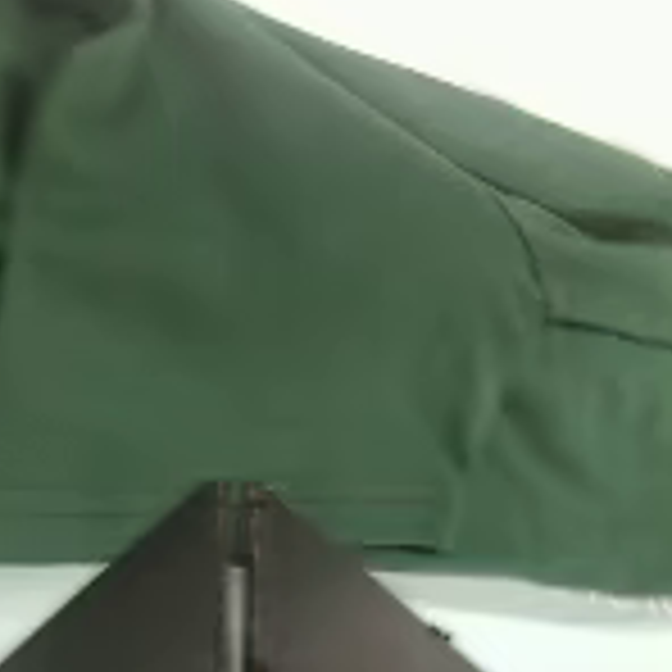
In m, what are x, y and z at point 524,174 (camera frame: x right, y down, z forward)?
(0.065, -0.056, 0.384)

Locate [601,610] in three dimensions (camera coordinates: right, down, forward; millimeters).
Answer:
(100, 104, 417)

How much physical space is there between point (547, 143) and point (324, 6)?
97 millimetres

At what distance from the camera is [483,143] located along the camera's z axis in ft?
1.239

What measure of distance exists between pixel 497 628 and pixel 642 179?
0.571 ft

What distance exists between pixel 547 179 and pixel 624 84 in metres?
0.068

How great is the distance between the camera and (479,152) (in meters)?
0.375

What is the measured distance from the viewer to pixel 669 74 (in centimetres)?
44.5

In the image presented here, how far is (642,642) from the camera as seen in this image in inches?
16.94

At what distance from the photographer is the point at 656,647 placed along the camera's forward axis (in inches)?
17.10

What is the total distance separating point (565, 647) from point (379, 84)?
0.215 metres

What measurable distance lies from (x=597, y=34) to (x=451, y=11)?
0.230 feet

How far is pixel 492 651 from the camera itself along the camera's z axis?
15.34 inches

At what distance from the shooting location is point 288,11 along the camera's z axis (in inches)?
13.59

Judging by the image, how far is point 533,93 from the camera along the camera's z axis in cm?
40.4

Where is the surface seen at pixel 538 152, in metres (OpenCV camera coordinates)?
(0.071, -0.065, 0.391)

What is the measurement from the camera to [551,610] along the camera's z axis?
1.322 feet
